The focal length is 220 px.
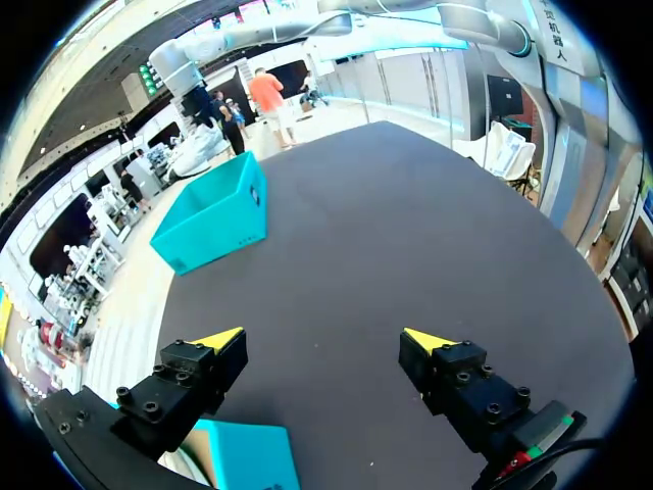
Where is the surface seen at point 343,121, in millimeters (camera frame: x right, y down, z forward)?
(399, -2679, 3942)

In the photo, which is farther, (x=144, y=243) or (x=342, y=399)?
(x=144, y=243)

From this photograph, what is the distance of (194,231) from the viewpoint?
44.4 cm

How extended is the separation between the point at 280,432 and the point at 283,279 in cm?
27.3

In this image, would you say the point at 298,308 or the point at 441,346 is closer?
the point at 441,346

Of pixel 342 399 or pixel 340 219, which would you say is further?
pixel 340 219

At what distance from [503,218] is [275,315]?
498 millimetres

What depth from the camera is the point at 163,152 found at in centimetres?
502.1

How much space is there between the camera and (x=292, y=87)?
5.739m

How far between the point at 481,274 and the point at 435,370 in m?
0.306

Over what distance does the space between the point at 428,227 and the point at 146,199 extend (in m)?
7.622

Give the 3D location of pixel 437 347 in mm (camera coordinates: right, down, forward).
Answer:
(49, 43, 78)

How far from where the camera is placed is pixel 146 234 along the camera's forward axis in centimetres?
331.5

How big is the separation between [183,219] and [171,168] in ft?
0.796

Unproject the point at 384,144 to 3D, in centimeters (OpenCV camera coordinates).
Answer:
(22.5, -39.8, 72.3)

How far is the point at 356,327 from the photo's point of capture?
11.80 inches

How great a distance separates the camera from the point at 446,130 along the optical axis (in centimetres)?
259.4

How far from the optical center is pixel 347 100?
227.16 inches

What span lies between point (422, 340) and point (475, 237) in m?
0.352

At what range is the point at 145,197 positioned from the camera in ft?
16.279

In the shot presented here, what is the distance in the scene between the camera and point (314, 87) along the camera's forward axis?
5.933 metres

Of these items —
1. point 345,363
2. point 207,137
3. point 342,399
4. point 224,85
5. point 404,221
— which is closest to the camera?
point 342,399

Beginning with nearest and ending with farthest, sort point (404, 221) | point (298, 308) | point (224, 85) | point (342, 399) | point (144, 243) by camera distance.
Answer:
point (342, 399) → point (298, 308) → point (404, 221) → point (144, 243) → point (224, 85)
